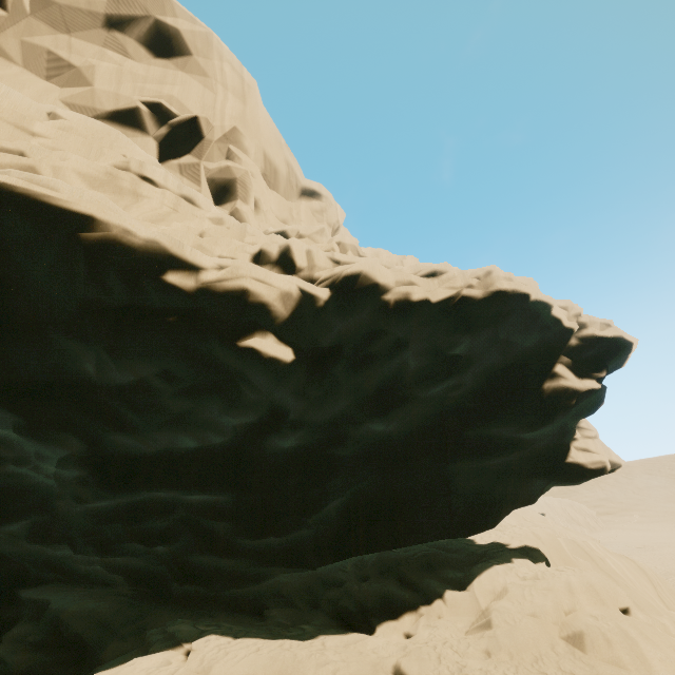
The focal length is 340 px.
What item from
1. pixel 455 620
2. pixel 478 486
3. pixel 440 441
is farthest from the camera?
pixel 478 486

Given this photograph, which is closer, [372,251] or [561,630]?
[561,630]

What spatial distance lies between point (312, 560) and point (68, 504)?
7.14 meters

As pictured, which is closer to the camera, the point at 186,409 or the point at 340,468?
the point at 186,409

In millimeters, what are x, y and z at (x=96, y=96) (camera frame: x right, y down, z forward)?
(-12251, -12251, 17156)

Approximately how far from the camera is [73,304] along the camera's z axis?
6270 millimetres

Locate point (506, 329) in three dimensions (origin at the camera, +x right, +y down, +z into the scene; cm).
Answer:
(493, -23, 982)

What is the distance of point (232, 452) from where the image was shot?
28.2ft

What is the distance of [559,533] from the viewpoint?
2580 centimetres

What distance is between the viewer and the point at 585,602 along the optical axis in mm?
8039

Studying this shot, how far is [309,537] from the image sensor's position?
10469 mm

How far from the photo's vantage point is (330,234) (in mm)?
31984

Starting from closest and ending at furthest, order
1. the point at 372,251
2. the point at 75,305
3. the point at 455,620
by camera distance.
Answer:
1. the point at 75,305
2. the point at 455,620
3. the point at 372,251

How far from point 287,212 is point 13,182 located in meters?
21.7

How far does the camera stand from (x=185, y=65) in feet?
64.8

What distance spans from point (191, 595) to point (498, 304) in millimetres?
13380

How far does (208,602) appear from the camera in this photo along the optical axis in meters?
11.1

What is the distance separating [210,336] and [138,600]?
9.50 metres

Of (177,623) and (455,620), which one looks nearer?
(177,623)

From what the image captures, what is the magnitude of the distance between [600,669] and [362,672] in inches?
167

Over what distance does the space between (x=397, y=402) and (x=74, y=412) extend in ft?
26.1

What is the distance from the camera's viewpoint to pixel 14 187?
205 inches

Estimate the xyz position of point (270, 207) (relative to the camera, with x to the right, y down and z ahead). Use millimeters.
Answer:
(-4825, -9383, 24312)
